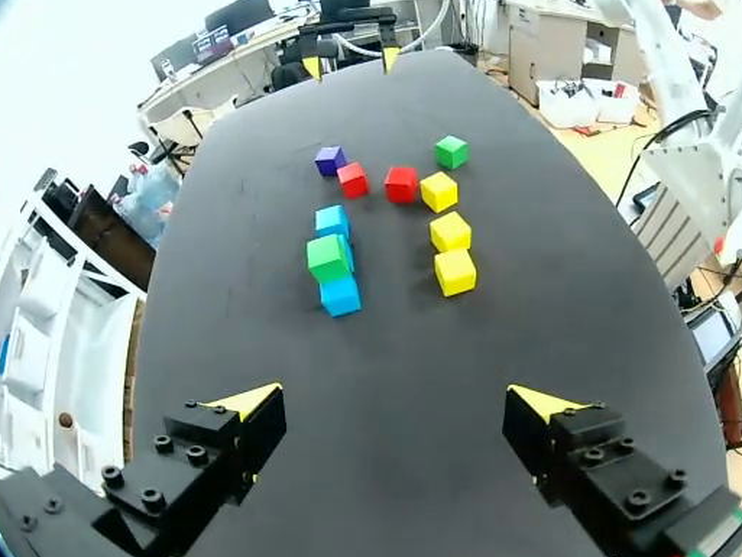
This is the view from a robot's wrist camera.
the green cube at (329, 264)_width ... 35 mm.
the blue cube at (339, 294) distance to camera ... 274 mm.
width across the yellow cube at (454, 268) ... 34 mm.
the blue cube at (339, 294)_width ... 35 mm.
